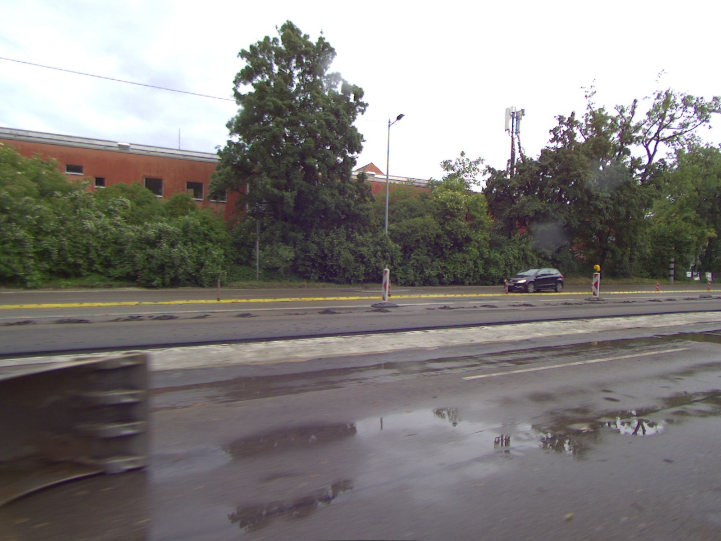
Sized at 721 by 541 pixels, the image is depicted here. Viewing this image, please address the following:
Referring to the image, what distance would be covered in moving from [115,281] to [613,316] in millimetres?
20313

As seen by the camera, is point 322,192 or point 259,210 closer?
point 322,192

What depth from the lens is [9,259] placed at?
61.0ft

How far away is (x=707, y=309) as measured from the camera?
656 inches

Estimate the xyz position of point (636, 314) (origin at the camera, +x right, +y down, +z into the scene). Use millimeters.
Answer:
(9176, 1389, 14497)

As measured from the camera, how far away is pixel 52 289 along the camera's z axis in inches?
722

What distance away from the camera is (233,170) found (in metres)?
27.1

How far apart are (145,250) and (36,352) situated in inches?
579

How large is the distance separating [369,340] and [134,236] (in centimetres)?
1612

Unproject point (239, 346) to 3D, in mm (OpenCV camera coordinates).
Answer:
(-2164, 1314, 8008)

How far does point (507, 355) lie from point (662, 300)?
51.2 feet

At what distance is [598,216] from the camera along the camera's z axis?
124 feet

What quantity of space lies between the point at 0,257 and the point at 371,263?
56.1ft

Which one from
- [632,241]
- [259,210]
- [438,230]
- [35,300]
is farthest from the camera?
[632,241]

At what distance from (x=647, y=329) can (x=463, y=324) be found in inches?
189

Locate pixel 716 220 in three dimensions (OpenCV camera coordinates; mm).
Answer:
(40378, -5410, 49140)

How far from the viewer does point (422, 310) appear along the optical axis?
13.0 meters

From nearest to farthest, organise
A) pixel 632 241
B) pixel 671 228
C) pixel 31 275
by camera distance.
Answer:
pixel 31 275
pixel 632 241
pixel 671 228

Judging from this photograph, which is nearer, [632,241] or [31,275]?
[31,275]

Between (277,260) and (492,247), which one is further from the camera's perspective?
(492,247)

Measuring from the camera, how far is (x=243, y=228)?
25.1m

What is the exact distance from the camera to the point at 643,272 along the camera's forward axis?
4383cm

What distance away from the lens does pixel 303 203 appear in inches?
1000
